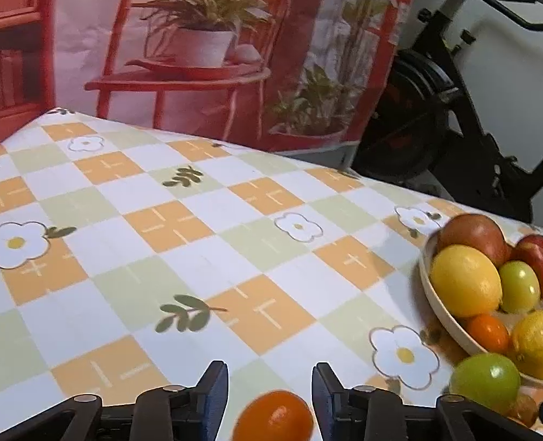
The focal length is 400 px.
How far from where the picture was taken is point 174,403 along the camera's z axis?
3.88 inches

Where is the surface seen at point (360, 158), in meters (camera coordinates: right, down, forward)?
(0.341, -0.247, 1.529)

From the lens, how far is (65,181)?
33.9 centimetres

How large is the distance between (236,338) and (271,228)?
12.8 cm

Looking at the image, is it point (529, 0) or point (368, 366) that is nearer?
point (368, 366)

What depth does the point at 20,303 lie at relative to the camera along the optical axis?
0.220 metres

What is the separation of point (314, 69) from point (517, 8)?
35.44 inches

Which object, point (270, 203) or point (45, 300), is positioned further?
point (270, 203)

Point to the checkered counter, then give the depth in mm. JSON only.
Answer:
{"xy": [147, 234], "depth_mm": 304}

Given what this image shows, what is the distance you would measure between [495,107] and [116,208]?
4.810ft

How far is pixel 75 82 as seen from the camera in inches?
25.15

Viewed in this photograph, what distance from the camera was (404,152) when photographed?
4.534 feet

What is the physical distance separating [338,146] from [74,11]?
94.8 centimetres

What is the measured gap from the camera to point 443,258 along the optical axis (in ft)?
0.955

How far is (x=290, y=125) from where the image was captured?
3.696 ft

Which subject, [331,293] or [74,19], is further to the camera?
[74,19]

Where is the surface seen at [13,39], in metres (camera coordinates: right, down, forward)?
(-0.408, -0.310, 0.504)

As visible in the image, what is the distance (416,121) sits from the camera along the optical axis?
1300 mm
